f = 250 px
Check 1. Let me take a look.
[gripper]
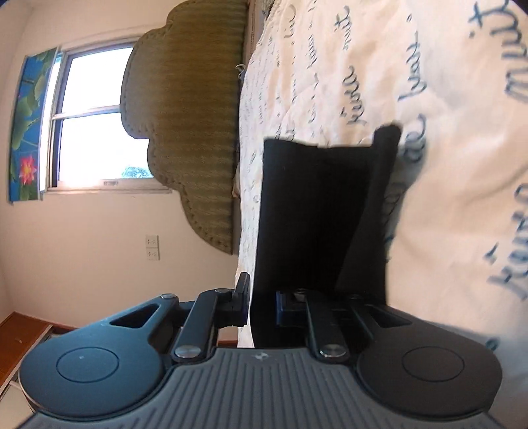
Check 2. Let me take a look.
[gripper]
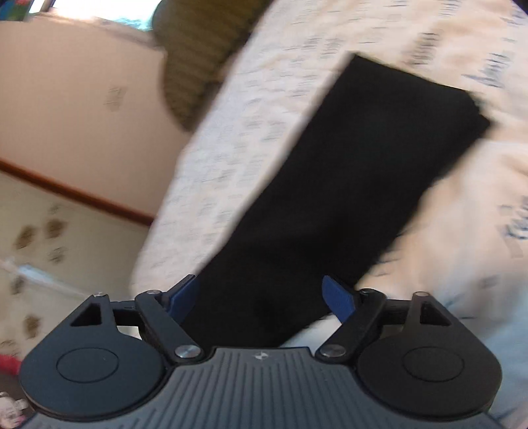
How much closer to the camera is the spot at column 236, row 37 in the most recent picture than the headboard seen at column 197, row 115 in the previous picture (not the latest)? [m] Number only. 0.26
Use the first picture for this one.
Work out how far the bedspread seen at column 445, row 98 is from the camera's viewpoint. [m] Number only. 0.07
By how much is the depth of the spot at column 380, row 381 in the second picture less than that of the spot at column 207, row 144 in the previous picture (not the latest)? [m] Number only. 1.35
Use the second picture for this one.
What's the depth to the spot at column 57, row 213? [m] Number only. 1.27
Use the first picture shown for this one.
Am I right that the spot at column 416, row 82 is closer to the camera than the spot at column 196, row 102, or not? yes
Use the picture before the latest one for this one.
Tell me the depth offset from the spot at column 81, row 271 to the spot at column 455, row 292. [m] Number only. -1.39
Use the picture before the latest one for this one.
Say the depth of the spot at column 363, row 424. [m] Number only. 0.03
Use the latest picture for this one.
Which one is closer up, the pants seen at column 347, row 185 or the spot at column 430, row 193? spot at column 430, row 193
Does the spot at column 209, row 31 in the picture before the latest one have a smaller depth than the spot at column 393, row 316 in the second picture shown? no
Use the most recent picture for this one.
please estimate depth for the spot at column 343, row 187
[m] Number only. 0.15
